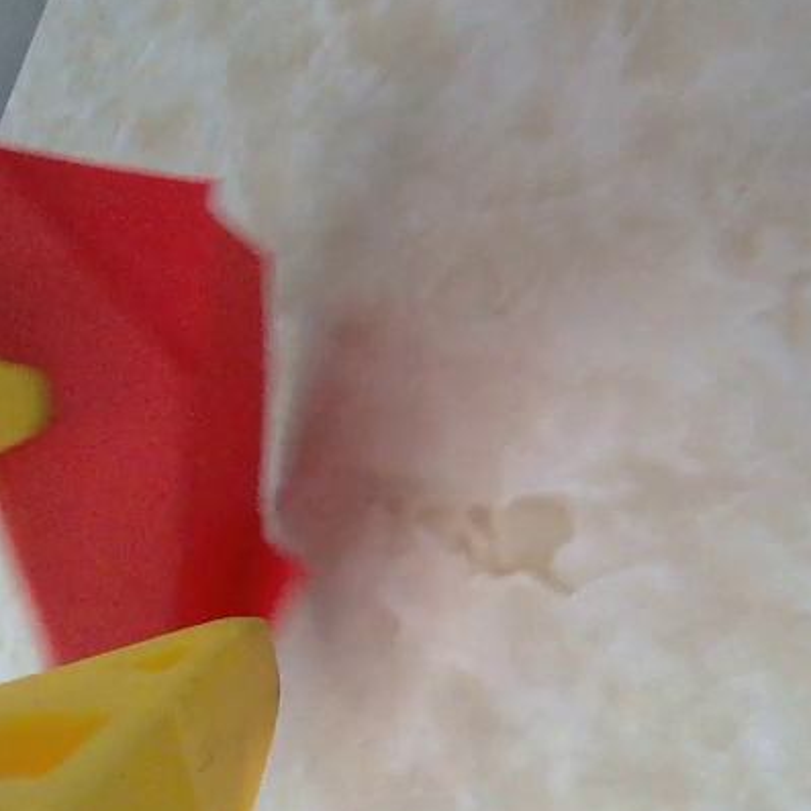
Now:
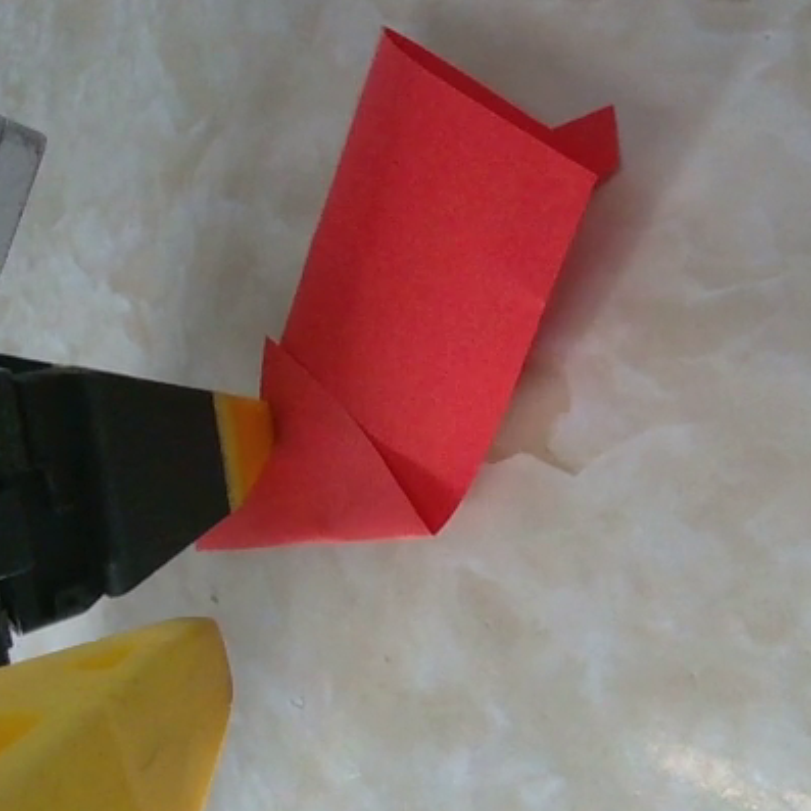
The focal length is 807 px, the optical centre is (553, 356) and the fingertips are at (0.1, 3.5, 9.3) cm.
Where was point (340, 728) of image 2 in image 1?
[303, 807]
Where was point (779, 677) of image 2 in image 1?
[720, 780]
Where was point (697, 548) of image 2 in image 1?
[666, 665]
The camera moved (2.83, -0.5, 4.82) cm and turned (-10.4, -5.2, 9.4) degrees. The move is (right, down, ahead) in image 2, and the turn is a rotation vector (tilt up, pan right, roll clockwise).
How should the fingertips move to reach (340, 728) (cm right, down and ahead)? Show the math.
Same point in image 1: (303, 807)
Lens distortion: small
Corrected for the turn = (303, 807) rotated by (10.4, 5.2, -9.4) degrees = (455, 650)
Parallax in x = 455 - 340 = 115 px
Pixels from centre = 455 - 553 = -98 px
Depth = (focal length · move right - pixels from centre · move ahead) / parallax = (807 · 2.83 - (-98) · 4.82) / 115 = (2283.81 - (-472.36)) / 115 = 2756.17 / 115 = 24.0 cm
Right of the camera = (x - centre x) · depth / focal length = (340 - 553) · 24.0 / 807 = -6.3 cm
Down from the camera = (y - centre y) · depth / focal length = (728 - 356) · 24.0 / 807 = 11.1 cm
Offset = (right, down, depth) - fingertips = (-6.3, 11.1, 24.0) - (0.1, 3.5, 9.3) = (-6.4, 7.6, 14.7) cm
Between the fingers? no
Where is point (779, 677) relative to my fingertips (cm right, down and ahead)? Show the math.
Same point in image 1: (720, 780)
Lens distortion: small
Corrected for the turn = (720, 780) rotated by (10.4, 5.2, -9.4) degrees = (836, 580)
Parallax in y = 580 - 677 = -97 px
Pixels from centre = 580 - 356 = 224 px
Depth = (focal length · move down - pixels from centre · move ahead) / parallax = (807 · (-0.5) - 224 · 4.82) / (-97) = (-403.5 - 1079.68) / (-97) = -1483.18 / (-97) = 15.3 cm
Right of the camera = (x - centre x) · depth / focal length = (779 - 553) · 15.3 / 807 = 4.3 cm
Down from the camera = (y - centre y) · depth / focal length = (677 - 356) · 15.3 / 807 = 6.1 cm
Offset = (right, down, depth) - fingertips = (4.3, 6.1, 15.3) - (0.1, 3.5, 9.3) = (4.2, 2.6, 6.0) cm
Between the fingers? no
